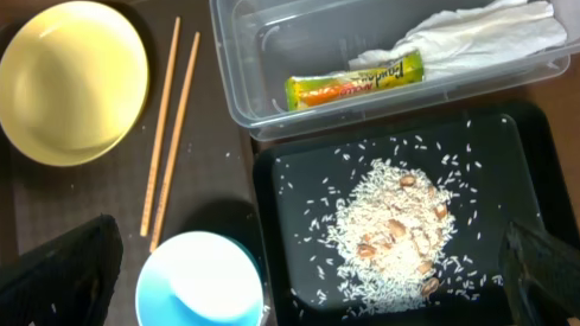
Q: I'm wondering whether the yellow plate @ [72, 72] is less wide than 9 cm.
A) No
B) Yes
A: A
Q: For the light blue bowl @ [198, 283] and the yellow plate @ [72, 72], which is farther from the camera?
A) the yellow plate
B) the light blue bowl
A: A
Q: I'd like the distance from the camera to the wooden chopstick @ [193, 52].
A) 60.6 cm
B) 86.4 cm
C) 29.7 cm
D) 42.4 cm
A: D
